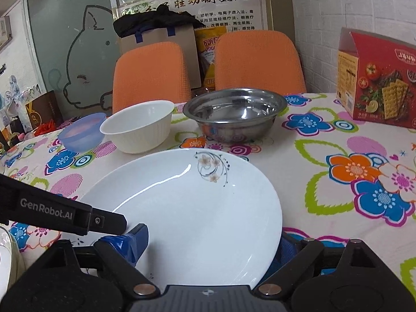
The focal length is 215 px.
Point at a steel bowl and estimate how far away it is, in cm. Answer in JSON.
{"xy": [234, 114], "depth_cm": 31.5}
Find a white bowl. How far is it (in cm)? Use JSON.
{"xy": [137, 131], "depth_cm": 25.0}
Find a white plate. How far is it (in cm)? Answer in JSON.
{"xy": [195, 211], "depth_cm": 16.9}
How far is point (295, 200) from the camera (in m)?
0.186
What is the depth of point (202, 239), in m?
0.148
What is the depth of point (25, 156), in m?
0.393
